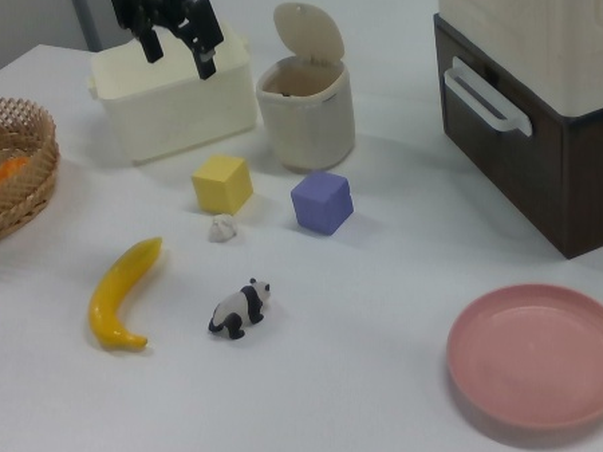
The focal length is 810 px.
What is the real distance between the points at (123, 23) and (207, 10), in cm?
14.2
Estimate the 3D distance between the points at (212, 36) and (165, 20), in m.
0.056
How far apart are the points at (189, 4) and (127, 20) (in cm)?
13.4
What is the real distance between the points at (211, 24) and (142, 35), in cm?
12.3
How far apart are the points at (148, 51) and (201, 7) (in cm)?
13.5
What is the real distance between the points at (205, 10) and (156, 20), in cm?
7.7
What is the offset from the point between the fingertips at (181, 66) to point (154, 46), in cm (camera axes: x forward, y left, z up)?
1.4, 3.6, 2.6
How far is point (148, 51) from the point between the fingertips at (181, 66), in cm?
4.7
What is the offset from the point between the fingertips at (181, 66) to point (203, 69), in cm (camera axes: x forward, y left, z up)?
-3.9, -3.4, -0.6
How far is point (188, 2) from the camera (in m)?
0.883
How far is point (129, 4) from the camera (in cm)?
96.9
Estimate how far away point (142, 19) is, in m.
0.940
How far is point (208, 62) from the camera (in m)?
0.937
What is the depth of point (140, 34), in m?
0.972
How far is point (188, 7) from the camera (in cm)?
88.1
